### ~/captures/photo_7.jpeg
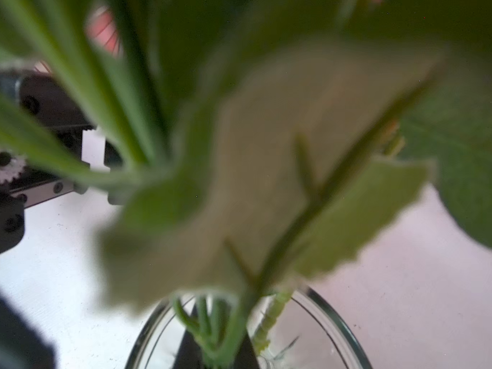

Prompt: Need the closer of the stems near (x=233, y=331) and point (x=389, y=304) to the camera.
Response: the stems near (x=233, y=331)

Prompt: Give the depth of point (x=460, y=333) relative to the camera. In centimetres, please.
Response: 33.3 centimetres

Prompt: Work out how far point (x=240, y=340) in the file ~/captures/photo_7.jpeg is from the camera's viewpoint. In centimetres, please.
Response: 7.2 centimetres

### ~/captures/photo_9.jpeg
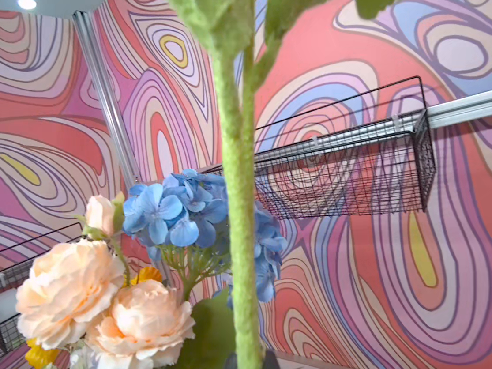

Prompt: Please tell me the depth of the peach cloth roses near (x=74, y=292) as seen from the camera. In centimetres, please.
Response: 20.3 centimetres

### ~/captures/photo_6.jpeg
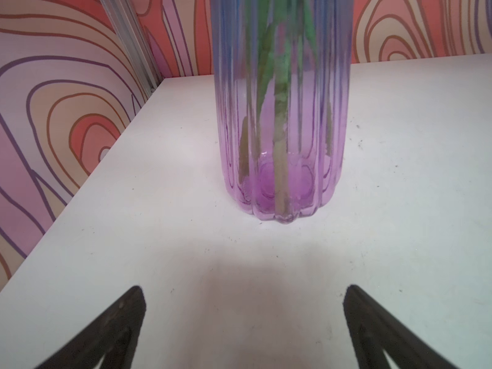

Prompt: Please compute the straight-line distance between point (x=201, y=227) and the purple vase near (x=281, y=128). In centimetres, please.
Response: 11.8 centimetres

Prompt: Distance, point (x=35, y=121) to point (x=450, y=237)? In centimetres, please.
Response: 45.5 centimetres

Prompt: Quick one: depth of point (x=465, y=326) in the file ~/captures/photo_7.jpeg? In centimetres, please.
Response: 33.8 centimetres

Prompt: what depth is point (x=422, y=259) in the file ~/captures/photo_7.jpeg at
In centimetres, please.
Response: 38.3 centimetres

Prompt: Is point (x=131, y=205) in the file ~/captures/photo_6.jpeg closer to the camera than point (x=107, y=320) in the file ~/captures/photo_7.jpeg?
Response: yes

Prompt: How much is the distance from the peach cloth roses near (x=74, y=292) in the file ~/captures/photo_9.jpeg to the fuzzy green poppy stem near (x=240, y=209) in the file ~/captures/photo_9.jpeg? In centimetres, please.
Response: 18.5 centimetres

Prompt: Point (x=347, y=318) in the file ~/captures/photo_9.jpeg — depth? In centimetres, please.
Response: 62.0 centimetres

